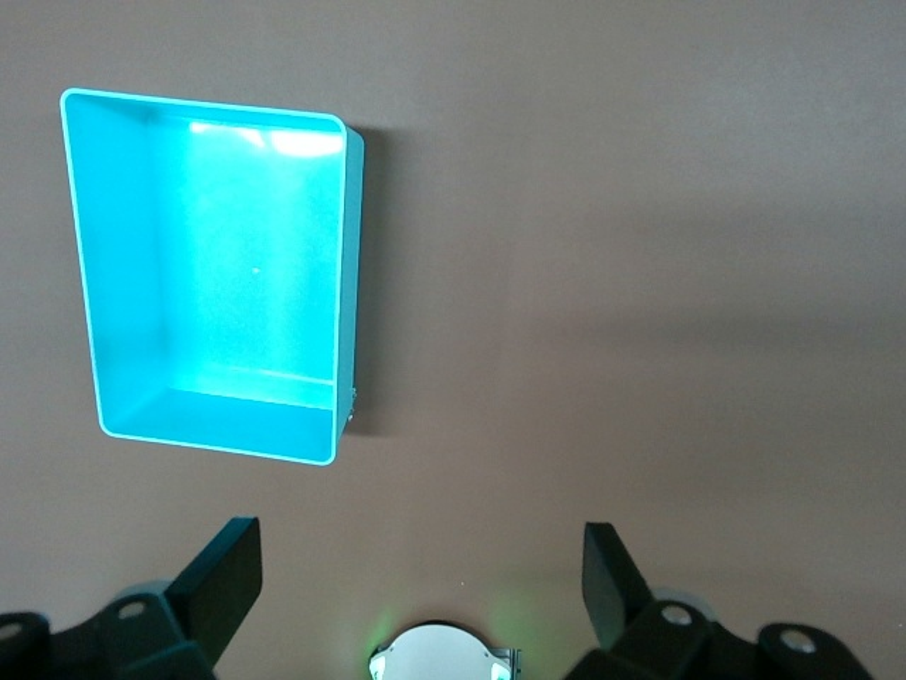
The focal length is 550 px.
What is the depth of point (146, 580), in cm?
73.3
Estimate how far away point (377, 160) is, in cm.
54.2
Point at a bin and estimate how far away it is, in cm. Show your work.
Position in the image: (346, 284)
Edges: (81, 272), (357, 283)
Size in the image = √((357 - 81)² + (283 - 272)²) = 276 px
Physical size ≈ 25.1 cm
Depth = focal length · physical size / size in the image = 550 · 25.1 / 276 = 50.0 cm
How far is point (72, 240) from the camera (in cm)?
59.1
